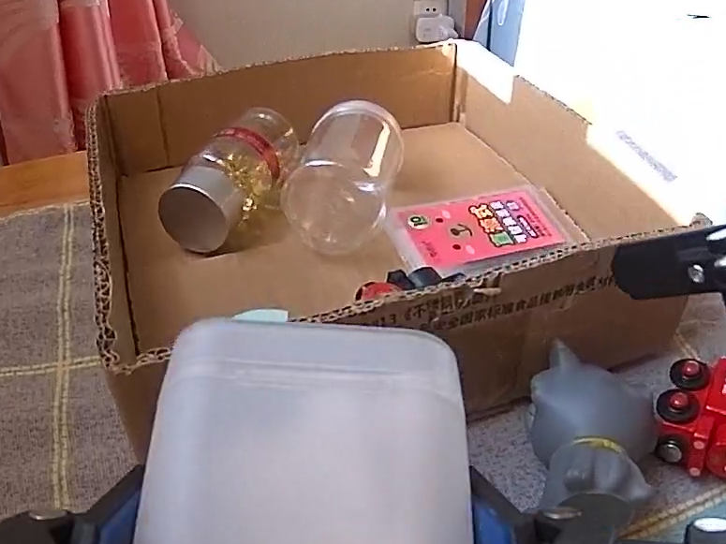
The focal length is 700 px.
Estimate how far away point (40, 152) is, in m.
0.896
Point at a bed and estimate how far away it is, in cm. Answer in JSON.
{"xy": [690, 61], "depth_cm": 93.9}
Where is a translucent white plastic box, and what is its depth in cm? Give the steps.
Position in the image: (306, 473)
Edge pixels: (139, 505), (469, 500)
Size in pixels = √((469 − 139)² + (505 − 500)²) = 330 px
Real size ≈ 5.7 cm
Distance from the camera = focal length × real size ÷ size in pixels = 700 × 5.7 ÷ 330 = 12.1 cm
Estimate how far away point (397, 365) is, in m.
0.130
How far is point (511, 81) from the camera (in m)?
0.402
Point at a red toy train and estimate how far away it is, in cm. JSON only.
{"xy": [714, 417], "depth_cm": 25.0}
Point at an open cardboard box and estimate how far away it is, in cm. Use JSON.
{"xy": [512, 332], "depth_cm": 26.2}
